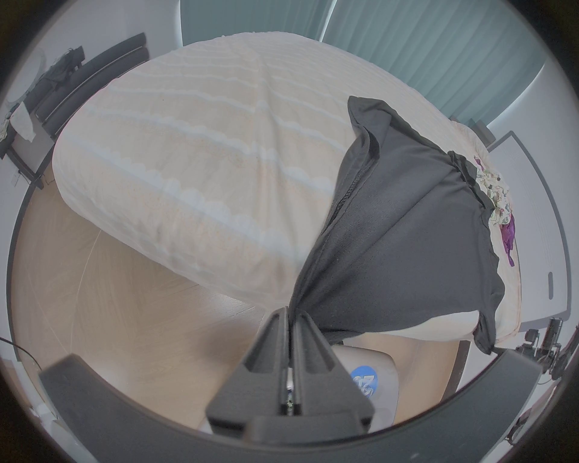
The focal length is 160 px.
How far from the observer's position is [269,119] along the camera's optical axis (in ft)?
0.544

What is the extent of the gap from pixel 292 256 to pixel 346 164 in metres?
0.120

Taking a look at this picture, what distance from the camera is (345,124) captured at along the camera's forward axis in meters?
0.209

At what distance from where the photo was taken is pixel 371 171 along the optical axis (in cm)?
16.0

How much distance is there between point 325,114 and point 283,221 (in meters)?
0.201

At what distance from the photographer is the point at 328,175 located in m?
0.160

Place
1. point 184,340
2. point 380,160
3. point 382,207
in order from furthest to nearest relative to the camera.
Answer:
1. point 184,340
2. point 380,160
3. point 382,207

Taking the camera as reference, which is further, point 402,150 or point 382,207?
point 402,150

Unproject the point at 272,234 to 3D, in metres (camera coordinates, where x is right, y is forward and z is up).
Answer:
(-0.014, 0.127, -0.003)

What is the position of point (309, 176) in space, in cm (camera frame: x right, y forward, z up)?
(2.1, 15.4, 5.6)

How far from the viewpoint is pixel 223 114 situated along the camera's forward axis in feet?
0.534

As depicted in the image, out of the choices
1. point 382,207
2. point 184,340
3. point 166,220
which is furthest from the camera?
point 184,340

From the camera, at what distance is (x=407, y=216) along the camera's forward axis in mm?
161

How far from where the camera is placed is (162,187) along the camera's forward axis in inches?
4.72

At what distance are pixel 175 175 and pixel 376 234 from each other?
202mm

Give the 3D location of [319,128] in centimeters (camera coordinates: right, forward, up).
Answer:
(4.2, 18.8, 14.0)

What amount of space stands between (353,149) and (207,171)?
17.0 cm

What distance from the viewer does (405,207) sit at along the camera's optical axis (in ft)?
0.519

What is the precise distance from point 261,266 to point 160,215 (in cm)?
10.6

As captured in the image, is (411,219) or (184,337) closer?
(411,219)

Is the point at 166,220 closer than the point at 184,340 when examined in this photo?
Yes

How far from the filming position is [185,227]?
0.398ft

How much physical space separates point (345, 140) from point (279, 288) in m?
0.205
